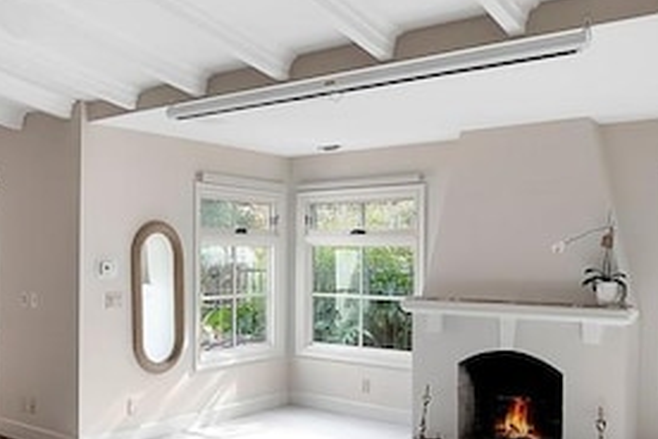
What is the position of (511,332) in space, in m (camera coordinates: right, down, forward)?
(1.19, 0.79, 5.39)

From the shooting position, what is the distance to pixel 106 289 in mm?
5138

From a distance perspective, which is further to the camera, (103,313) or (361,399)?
(361,399)

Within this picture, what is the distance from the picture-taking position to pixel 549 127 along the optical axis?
215 inches

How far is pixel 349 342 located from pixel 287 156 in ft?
5.86

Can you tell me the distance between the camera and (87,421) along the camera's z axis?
492 cm

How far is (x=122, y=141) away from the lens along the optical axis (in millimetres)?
5327

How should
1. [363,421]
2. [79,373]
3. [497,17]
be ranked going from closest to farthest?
[497,17], [79,373], [363,421]

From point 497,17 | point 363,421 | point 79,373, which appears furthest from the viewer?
point 363,421

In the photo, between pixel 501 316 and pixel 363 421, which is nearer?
pixel 501 316

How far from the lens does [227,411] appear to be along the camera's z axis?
246 inches

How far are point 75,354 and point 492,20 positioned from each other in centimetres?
332

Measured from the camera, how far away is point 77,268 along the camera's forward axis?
4.92 meters

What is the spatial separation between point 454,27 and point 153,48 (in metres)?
1.54

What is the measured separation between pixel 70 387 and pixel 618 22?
12.6 feet

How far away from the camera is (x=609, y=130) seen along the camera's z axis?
557cm

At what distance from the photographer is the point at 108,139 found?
5.20m

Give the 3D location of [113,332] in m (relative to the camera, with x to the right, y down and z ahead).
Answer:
(-1.57, 0.82, 5.19)

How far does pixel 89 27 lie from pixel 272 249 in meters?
3.52

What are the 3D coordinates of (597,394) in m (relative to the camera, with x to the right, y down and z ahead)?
(1.65, 1.13, 5.14)

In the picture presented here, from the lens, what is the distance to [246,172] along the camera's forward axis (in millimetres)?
6529

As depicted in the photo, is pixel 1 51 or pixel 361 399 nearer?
pixel 1 51

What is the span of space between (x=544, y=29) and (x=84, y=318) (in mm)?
3306
